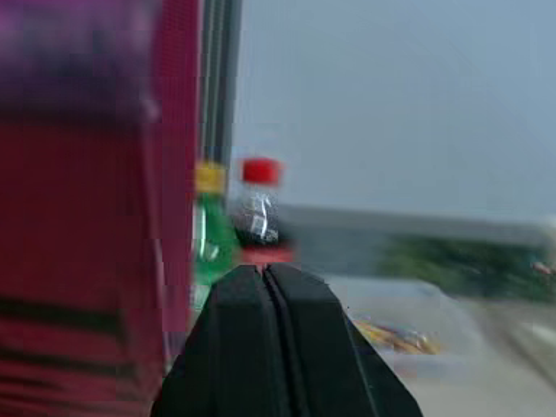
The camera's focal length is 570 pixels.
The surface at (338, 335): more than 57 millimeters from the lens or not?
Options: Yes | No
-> Yes
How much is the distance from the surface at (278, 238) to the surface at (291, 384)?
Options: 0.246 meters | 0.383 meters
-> 0.383 meters
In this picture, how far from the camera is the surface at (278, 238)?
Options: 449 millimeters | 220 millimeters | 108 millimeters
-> 449 millimeters
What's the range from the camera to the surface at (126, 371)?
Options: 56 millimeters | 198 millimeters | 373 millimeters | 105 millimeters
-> 105 millimeters
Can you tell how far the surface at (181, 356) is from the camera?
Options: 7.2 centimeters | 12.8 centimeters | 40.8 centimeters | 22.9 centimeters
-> 7.2 centimeters
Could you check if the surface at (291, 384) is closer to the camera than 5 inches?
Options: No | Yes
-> Yes
